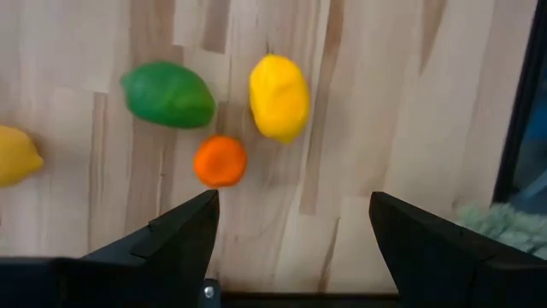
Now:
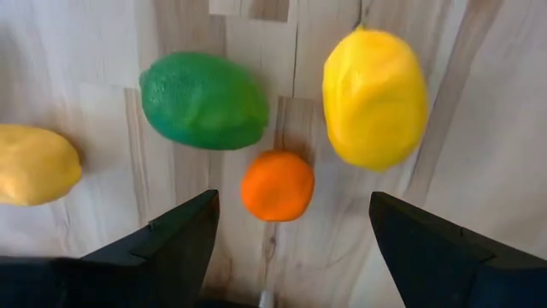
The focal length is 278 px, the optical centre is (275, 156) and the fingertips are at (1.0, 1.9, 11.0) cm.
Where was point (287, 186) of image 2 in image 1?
[229, 156]
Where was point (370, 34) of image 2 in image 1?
[276, 57]
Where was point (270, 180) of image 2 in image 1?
[217, 151]
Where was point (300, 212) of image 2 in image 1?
[238, 177]
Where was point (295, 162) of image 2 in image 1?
[233, 141]
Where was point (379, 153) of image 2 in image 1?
[288, 123]
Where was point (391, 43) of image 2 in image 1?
[288, 62]
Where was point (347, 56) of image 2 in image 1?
[264, 68]
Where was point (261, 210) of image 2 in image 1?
[210, 174]
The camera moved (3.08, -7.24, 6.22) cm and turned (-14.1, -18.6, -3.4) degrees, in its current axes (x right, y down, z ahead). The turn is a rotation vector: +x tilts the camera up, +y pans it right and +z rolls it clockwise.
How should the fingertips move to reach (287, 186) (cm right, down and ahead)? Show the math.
In image 1: (229, 156)
Lens distortion: small
Corrected for the turn = (229, 156) rotated by (14.1, 18.6, 3.4) degrees = (323, 86)
Shift in y = 86 − 186 = -100 px
Pixels from centre = 86 − 156 = -70 px
Depth = (focal length × move down − pixels from centre × move ahead) ÷ shift = (278 × (-7.24) − (-70) × 6.22) ÷ (-100) = (-2012.72 − (-435.4)) ÷ (-100) = -1577.32 ÷ (-100) = 15.8 cm
Right of the camera = (x − centre x) × depth ÷ focal length = (287 − 275) × 15.8 ÷ 278 = 0.7 cm
Down from the camera = (y − centre y) × depth ÷ focal length = (186 − 156) × 15.8 ÷ 278 = 1.7 cm
From the fingertips = (right, down, depth) − fingertips = (0.7, 1.7, 15.8) − (1.0, 1.9, 11.0) = (-0.3, -0.2, 4.8) cm
Between the fingers? no
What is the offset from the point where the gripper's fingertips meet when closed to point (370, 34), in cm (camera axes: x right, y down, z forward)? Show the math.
In image 1: (276, 57)
Lens distortion: small
Corrected for the turn = (276, 57) rotated by (14.1, 18.6, 3.4) degrees = (387, -37)
Shift in y = -37 − 34 = -71 px
Pixels from centre = -37 − 156 = -193 px
Depth = (focal length × move down − pixels from centre × move ahead) ÷ shift = (278 × (-7.24) − (-193) × 6.22) ÷ (-71) = (-2012.72 − (-1200.46)) ÷ (-71) = -812.26 ÷ (-71) = 11.4 cm
Right of the camera = (x − centre x) × depth ÷ focal length = (370 − 275) × 11.4 ÷ 278 = 3.9 cm
Down from the camera = (y − centre y) × depth ÷ focal length = (34 − 156) × 11.4 ÷ 278 = -5.0 cm
From the fingertips = (right, down, depth) − fingertips = (3.9, -5.0, 11.4) − (1.0, 1.9, 11.0) = (2.9, -6.9, 0.4) cm
Between the fingers? no
